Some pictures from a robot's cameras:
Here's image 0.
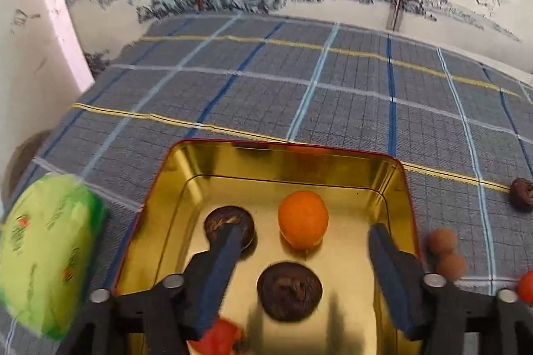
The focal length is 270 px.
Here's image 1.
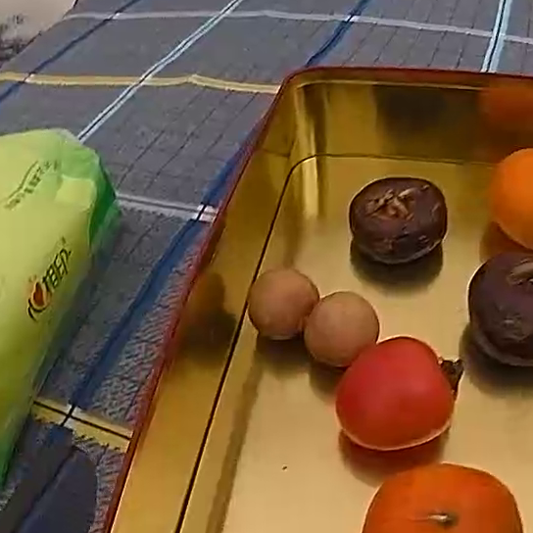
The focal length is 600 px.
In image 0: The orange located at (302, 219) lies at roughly 17.3 centimeters from the camera.
